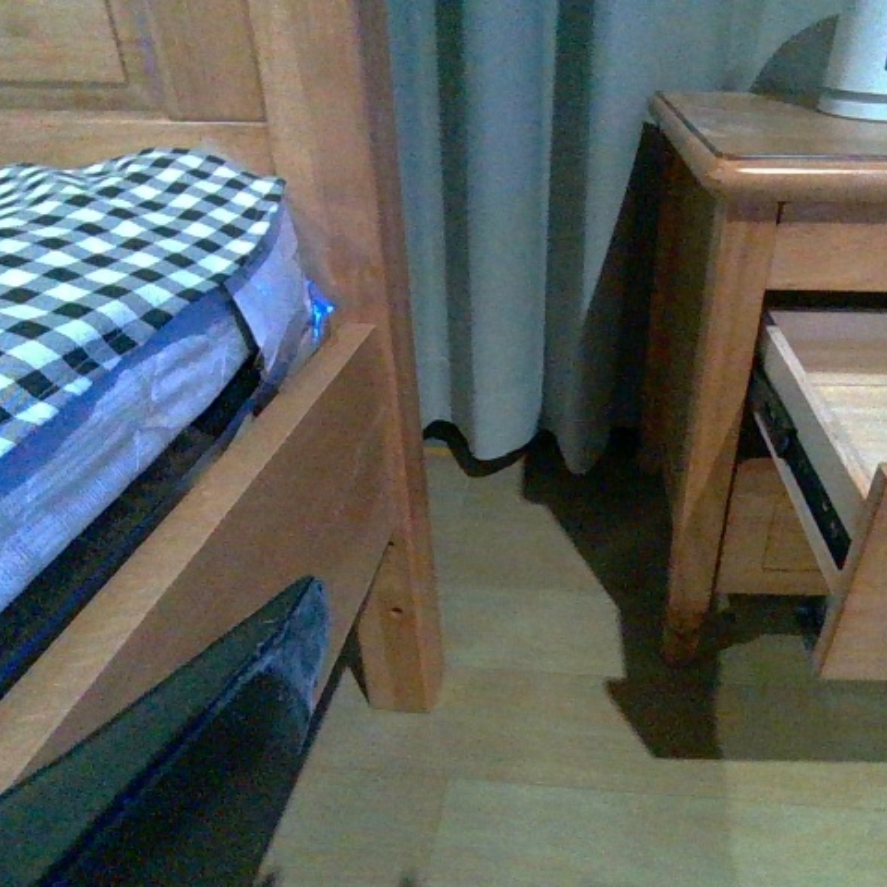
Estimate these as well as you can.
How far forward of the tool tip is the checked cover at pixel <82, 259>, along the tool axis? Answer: ~224 millimetres
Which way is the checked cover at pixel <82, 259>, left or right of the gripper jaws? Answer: left
